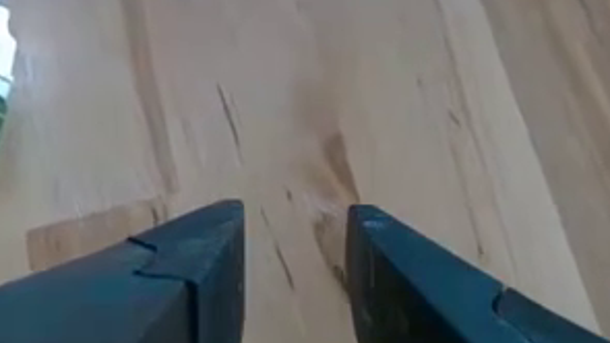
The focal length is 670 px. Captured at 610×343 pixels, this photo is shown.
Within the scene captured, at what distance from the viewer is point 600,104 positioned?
0.172m

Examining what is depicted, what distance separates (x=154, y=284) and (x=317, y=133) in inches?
4.37

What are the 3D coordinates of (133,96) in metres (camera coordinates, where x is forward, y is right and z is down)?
(0.181, -0.048, -0.021)

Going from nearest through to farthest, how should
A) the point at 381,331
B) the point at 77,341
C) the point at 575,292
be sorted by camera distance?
the point at 77,341 → the point at 381,331 → the point at 575,292

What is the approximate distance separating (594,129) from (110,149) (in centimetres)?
12.4

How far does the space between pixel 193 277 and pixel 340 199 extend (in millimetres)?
101

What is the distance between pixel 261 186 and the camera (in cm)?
17.4

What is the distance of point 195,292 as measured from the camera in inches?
2.79

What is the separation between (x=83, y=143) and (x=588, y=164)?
0.129 metres

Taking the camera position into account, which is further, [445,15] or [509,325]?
[445,15]

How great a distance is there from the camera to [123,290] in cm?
6.5

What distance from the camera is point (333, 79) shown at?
17.8cm

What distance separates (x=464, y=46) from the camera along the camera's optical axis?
177 millimetres

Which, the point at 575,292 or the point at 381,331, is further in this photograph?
the point at 575,292

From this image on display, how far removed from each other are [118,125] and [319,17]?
62mm

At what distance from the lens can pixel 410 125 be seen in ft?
0.572

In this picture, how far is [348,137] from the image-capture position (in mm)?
175

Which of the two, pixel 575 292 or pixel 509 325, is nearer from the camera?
pixel 509 325

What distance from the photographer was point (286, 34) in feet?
0.594

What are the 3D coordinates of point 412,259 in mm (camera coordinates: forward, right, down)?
(86, 13, 11)

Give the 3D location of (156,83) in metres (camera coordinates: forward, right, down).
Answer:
(0.182, -0.041, -0.024)

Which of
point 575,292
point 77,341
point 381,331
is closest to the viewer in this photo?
point 77,341

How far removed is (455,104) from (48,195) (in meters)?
0.111
